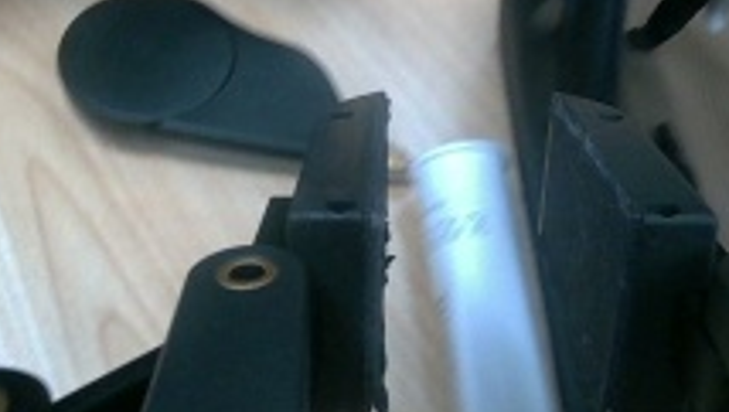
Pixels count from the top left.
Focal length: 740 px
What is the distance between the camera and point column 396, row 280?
roughly 19.4 centimetres
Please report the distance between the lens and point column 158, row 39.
roughly 20.5 centimetres
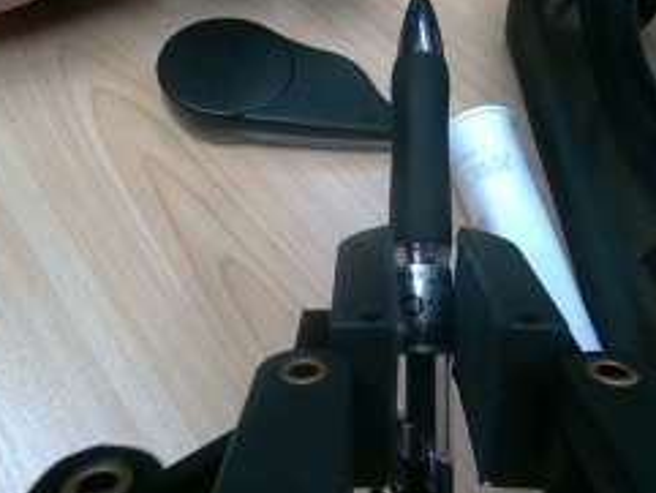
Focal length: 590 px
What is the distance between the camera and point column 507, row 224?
roughly 17.3 centimetres
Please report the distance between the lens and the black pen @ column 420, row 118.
roughly 11.7 centimetres
